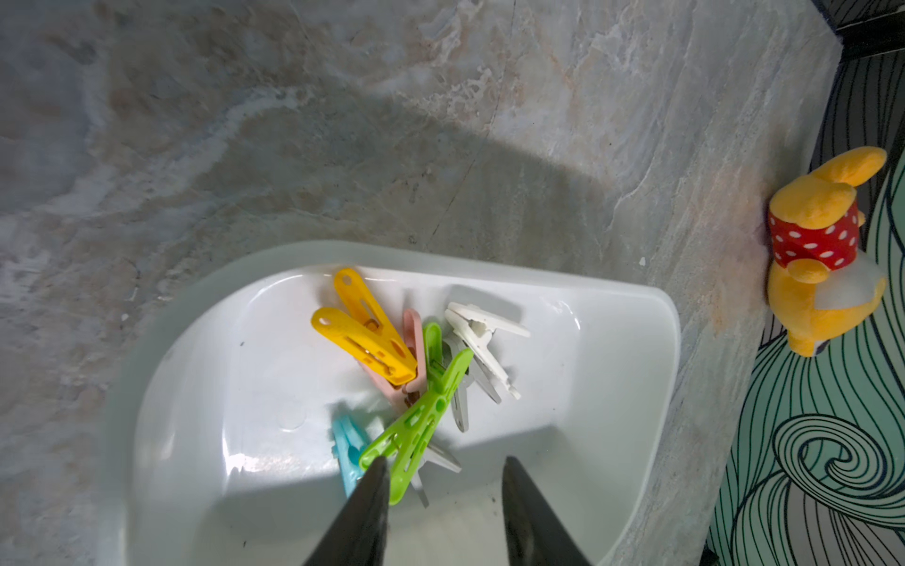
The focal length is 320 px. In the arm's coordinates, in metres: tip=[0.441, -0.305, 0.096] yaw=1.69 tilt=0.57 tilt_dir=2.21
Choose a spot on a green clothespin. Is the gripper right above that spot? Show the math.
Green clothespin: at (407, 435)
Spot straight below the gripper: (381, 378)
Offset right in the image ≈ 0.010 m
Offset up in the image ≈ -0.027 m
Image right, in the arm's axes = (cos(yaw), sin(yaw)) = (cos(1.69), sin(1.69)) = (-0.119, 0.993)
Image up, in the arm's axes = (-sin(yaw), cos(yaw)) = (-0.993, -0.119)
Move = offset right · image right + offset up · image up = 0.010 · (-0.119, 0.993) + (-0.027) · (-0.993, -0.119) = (0.026, 0.013) m
New position = tip + move = (0.441, -0.305) + (0.026, 0.013) = (0.467, -0.292) m
Distance to move = √(0.026² + 0.013²) = 0.029 m
Lined up (within 0.02 m)? 0.029 ≥ 0.02, so no
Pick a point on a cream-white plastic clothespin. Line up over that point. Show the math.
Cream-white plastic clothespin: at (475, 323)
Spot straight below the gripper: (381, 378)
Offset right in the image ≈ 0.059 m
Offset up in the image ≈ 0.014 m
Image right, in the arm's axes = (cos(yaw), sin(yaw)) = (cos(1.69), sin(1.69)) = (-0.119, 0.993)
Image up, in the arm's axes = (-sin(yaw), cos(yaw)) = (-0.993, -0.119)
Move = offset right · image right + offset up · image up = 0.059 · (-0.119, 0.993) + 0.014 · (-0.993, -0.119) = (-0.021, 0.057) m
New position = tip + move = (0.441, -0.305) + (-0.021, 0.057) = (0.420, -0.248) m
Distance to move = √((-0.021)² + 0.057²) = 0.061 m
Already lined up (within 0.02 m)? 0.061 ≥ 0.02, so no
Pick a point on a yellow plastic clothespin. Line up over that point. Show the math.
Yellow plastic clothespin: at (363, 333)
Spot straight below the gripper: (381, 378)
Offset right in the image ≈ -0.009 m
Offset up in the image ≈ 0.025 m
Image right, in the arm's axes = (cos(yaw), sin(yaw)) = (cos(1.69), sin(1.69)) = (-0.119, 0.993)
Image up, in the arm's axes = (-sin(yaw), cos(yaw)) = (-0.993, -0.119)
Move = offset right · image right + offset up · image up = -0.009 · (-0.119, 0.993) + 0.025 · (-0.993, -0.119) = (-0.024, -0.012) m
New position = tip + move = (0.441, -0.305) + (-0.024, -0.012) = (0.417, -0.317) m
Distance to move = √((-0.024)² + (-0.012)²) = 0.027 m
Already lined up (within 0.02 m)? 0.027 ≥ 0.02, so no
